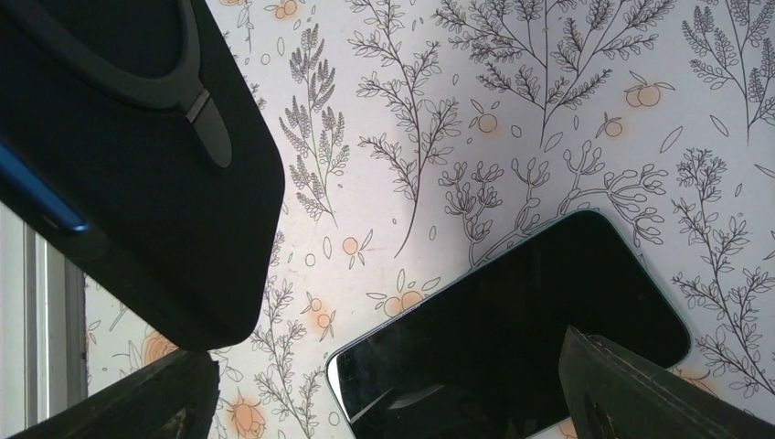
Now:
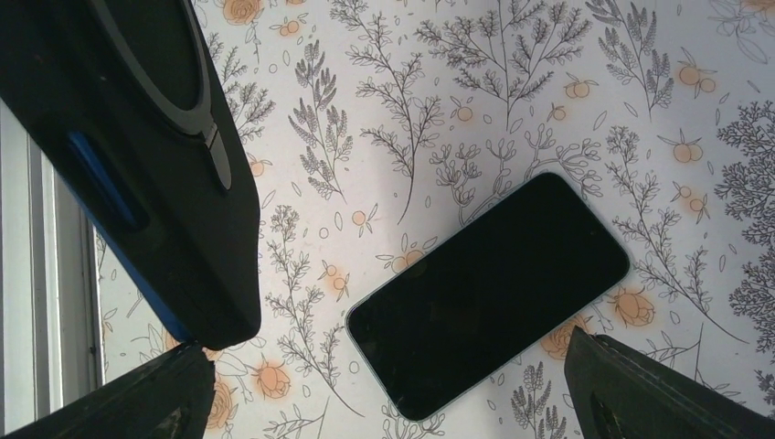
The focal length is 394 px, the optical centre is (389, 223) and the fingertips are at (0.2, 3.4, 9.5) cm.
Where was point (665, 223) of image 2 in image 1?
[752, 289]
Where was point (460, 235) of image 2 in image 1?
[469, 278]
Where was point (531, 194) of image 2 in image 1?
[563, 234]
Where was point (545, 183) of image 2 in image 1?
[583, 223]
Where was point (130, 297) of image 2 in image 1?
[112, 310]
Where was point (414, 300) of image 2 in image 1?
[405, 353]
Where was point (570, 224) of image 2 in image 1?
[612, 281]
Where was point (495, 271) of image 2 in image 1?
[507, 330]
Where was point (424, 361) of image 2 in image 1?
[411, 427]
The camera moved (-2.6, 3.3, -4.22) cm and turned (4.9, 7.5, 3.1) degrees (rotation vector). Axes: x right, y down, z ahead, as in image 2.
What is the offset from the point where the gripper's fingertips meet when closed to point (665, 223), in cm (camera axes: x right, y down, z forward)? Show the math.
In image 1: (752, 289)
Lens distortion: small
Corrected for the turn = (752, 289) rotated by (-4.9, -7.5, -3.1) degrees = (674, 299)
Shift in y = 299 - 223 = 76 px
Pixels from centre = 299 - 223 = 76 px
Depth = (focal length · move down - pixels from centre · move ahead) / shift = (394 · 3.3 - 76 · (-4.22)) / 76 = (1300.2 - (-320.72)) / 76 = 1620.92 / 76 = 21.3 cm
Right of the camera ≈ 15.2 cm
Down from the camera ≈ 0.0 cm
Offset = (right, down, depth) - fingertips = (15.2, 0.0, 21.3) - (0.2, 3.4, 9.5) = (15.0, -3.4, 11.8) cm
If I closed now, would that point be between the fingertips? no
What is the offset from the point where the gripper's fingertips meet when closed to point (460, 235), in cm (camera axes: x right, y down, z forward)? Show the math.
In image 1: (469, 278)
Lens distortion: small
Corrected for the turn = (469, 278) rotated by (-4.9, -7.5, -3.1) degrees = (421, 309)
Shift in y = 309 - 235 = 74 px
Pixels from centre = 309 - 223 = 86 px
Depth = (focal length · move down - pixels from centre · move ahead) / shift = (394 · 3.3 - 86 · (-4.22)) / 74 = (1300.2 - (-362.92)) / 74 = 1663.12 / 74 = 22.5 cm
Right of the camera = (x - centre x) · depth / focal length = (460 - 389) · 22.5 / 394 = 4.1 cm
Down from the camera = (y - centre y) · depth / focal length = (235 - 223) · 22.5 / 394 = 0.7 cm
Offset = (right, down, depth) - fingertips = (4.1, 0.7, 22.5) - (0.2, 3.4, 9.5) = (3.9, -2.7, 13.0) cm
If I closed now, would that point be between the fingertips? no
